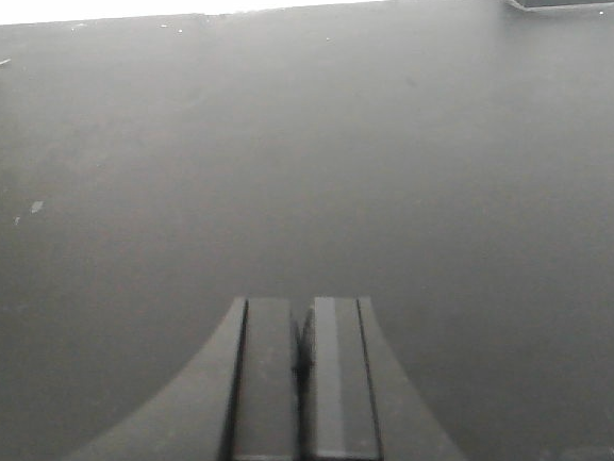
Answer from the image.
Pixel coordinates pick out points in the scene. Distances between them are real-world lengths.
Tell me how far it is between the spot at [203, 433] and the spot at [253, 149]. I get 0.394 m.
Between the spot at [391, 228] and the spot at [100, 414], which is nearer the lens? I'd say the spot at [100, 414].
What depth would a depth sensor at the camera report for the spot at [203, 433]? Roughly 0.072 m from the viewpoint.
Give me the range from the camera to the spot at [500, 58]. Estimated at 0.576 m.
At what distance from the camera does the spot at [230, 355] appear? That's 0.094 m.
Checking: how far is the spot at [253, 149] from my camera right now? It's about 0.453 m away.
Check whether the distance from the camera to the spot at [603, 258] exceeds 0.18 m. Yes
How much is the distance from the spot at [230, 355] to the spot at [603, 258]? Around 0.291 m, point to point.
